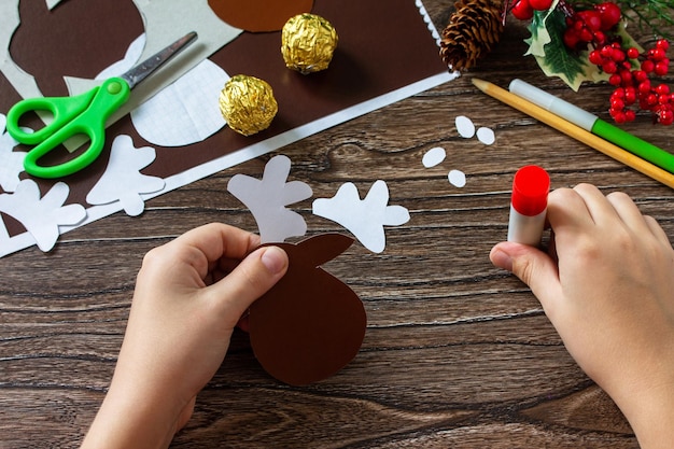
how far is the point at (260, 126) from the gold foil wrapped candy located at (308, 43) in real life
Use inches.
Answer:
Roughly 2.0 in.
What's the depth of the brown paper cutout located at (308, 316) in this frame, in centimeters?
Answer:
Roughly 53.2 cm.
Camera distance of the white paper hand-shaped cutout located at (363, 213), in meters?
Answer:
Roughly 0.570 m.
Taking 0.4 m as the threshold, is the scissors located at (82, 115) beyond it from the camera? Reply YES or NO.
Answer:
YES.
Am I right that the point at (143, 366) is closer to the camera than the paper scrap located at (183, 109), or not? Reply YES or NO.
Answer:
YES.
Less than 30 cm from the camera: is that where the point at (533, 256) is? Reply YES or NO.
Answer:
NO.
